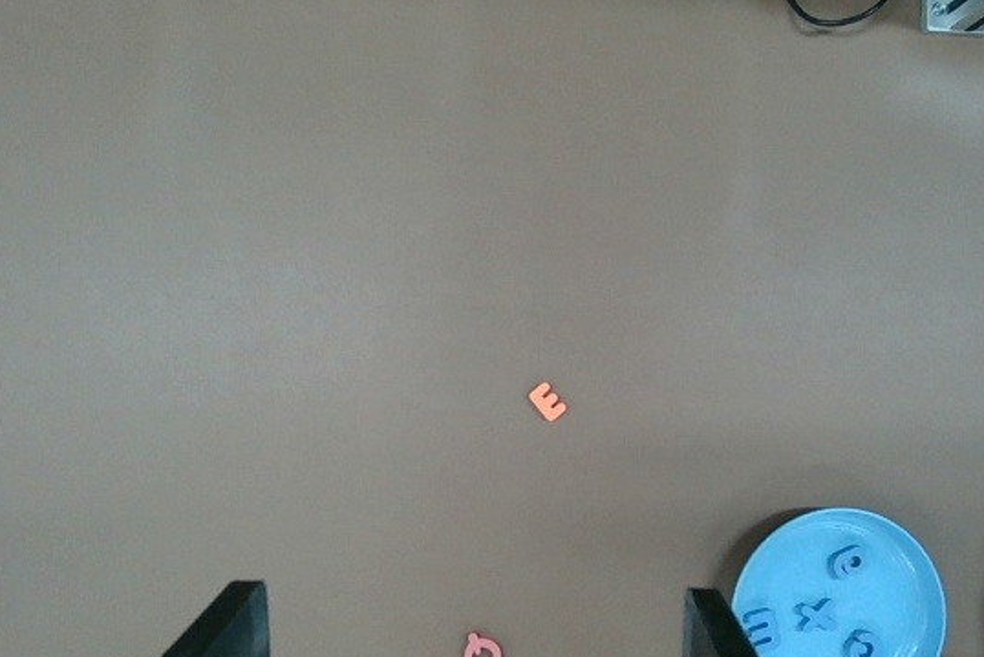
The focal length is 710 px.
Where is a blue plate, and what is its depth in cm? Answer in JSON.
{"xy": [838, 603], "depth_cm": 64.5}
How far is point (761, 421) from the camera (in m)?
0.652
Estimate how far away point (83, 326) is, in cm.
61.7
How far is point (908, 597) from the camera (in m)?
0.645
